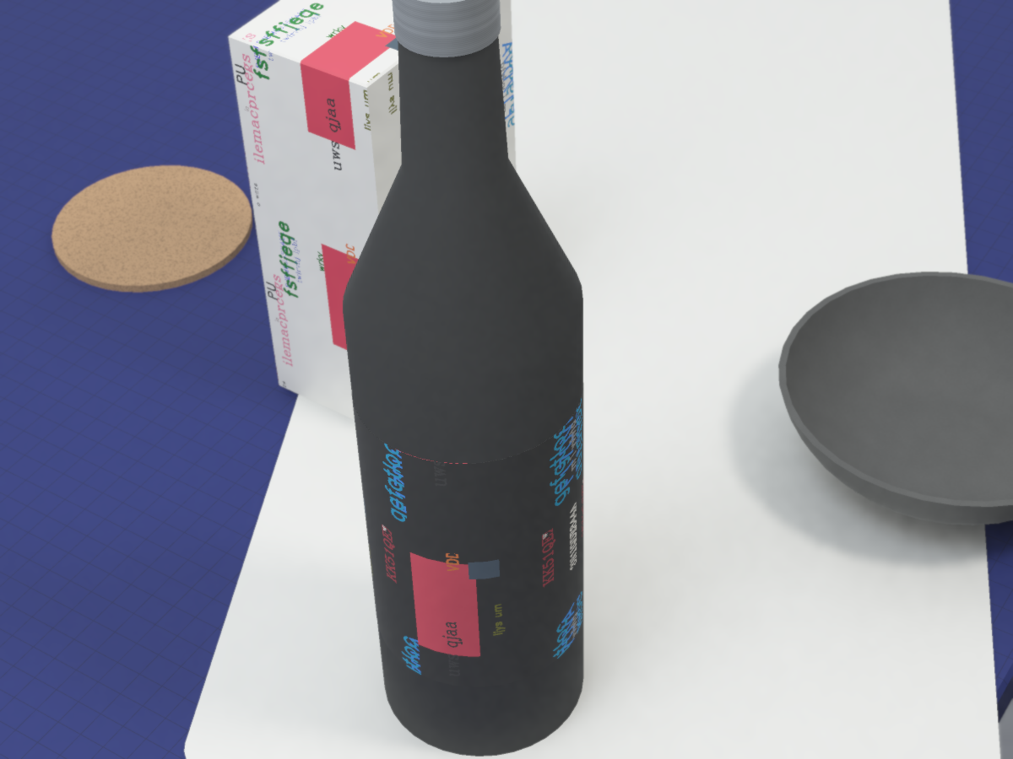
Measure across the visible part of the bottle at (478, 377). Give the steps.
True span ~ 7.4 cm
Edges: (351, 378), (583, 377)
Apparent span = sqrt((583 - 351)**2 + (378 - 377)**2) = 232 px
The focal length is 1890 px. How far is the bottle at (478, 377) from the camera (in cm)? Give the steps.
Depth = focal length * true span / apparent span = 1890 * 7.4 / 232 = 60.3 cm
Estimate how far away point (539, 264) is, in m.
0.572
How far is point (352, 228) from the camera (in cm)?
75.2
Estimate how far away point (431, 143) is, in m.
0.541
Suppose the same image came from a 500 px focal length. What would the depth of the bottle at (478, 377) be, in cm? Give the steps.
Depth = focal length * true span / apparent span = 500 * 7.4 / 232 = 15.9 cm
